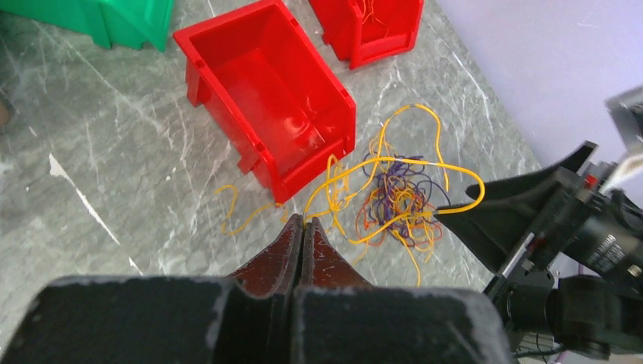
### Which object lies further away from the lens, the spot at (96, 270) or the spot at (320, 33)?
The spot at (320, 33)

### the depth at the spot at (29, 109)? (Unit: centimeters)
About 29.0 cm

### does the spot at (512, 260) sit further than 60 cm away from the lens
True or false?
False

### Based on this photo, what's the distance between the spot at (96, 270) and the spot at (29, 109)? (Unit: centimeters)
About 15.6 cm

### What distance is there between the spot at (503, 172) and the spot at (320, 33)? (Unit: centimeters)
About 36.9 cm

